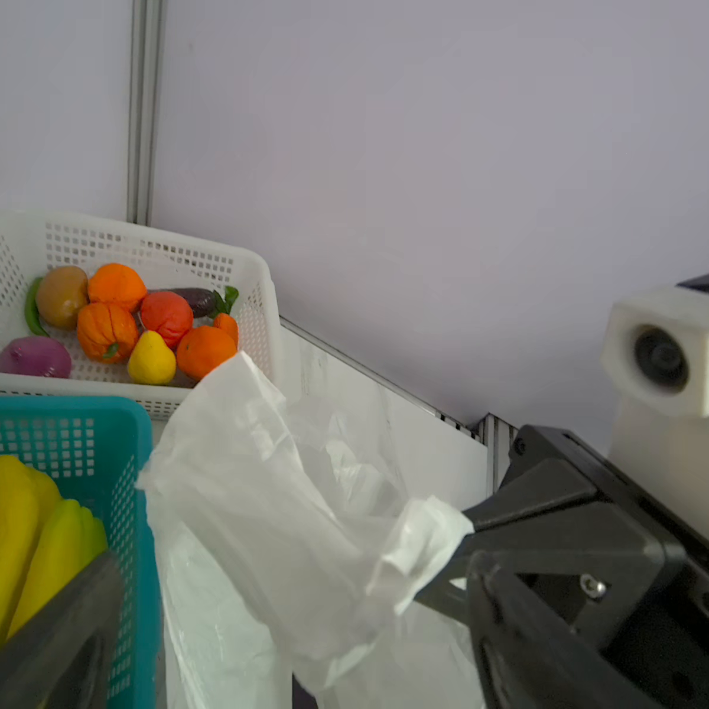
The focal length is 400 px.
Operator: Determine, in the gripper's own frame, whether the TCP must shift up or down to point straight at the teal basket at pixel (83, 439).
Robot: Down.
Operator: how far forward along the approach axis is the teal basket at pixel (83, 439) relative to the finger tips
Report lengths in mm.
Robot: 252 mm.
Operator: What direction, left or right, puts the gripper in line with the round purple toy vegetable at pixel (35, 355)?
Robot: Left.
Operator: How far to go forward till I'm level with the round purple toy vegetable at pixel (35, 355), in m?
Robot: 0.319 m.
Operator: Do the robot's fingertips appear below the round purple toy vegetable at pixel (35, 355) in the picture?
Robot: Yes.
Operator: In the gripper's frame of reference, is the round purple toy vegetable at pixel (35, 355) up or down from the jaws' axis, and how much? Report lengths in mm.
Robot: 108 mm down.
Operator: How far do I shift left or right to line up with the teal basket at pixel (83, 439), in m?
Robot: 0.206 m left.
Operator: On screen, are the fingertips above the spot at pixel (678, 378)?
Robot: No.
